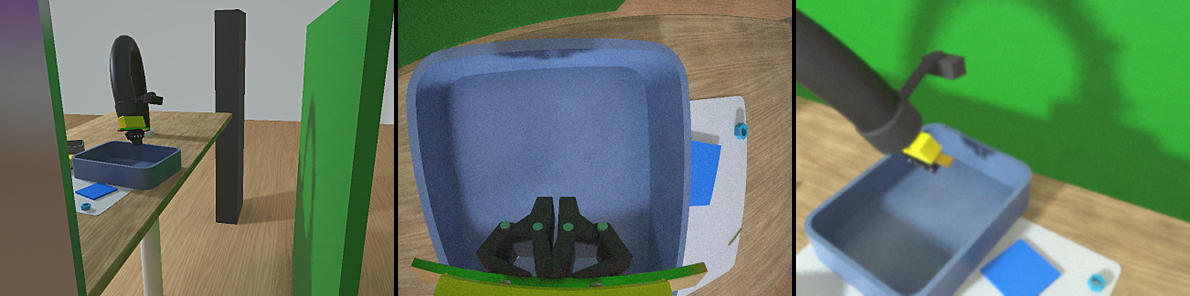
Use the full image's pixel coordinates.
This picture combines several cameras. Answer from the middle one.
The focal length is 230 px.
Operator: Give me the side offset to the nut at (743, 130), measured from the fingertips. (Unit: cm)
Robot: 23.4 centimeters right.
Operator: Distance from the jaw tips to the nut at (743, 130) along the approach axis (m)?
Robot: 0.131 meters.
